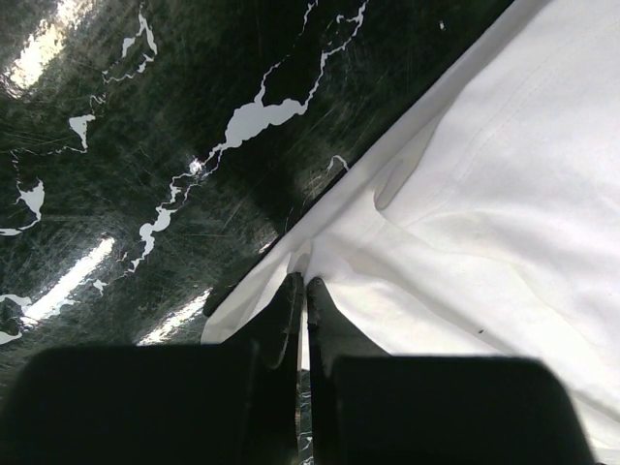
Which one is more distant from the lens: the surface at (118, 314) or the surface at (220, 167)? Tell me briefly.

Farther: the surface at (118, 314)

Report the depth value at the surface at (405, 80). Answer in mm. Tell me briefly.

Its depth is about 121 mm.

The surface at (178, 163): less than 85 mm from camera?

No.

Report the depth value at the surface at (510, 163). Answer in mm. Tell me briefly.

Close to 135 mm.

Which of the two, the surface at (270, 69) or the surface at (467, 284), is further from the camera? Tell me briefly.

The surface at (467, 284) is further.

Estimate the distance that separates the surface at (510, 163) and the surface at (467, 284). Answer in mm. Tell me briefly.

68 mm or so.

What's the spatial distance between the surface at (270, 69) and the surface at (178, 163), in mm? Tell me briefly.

approx 44 mm

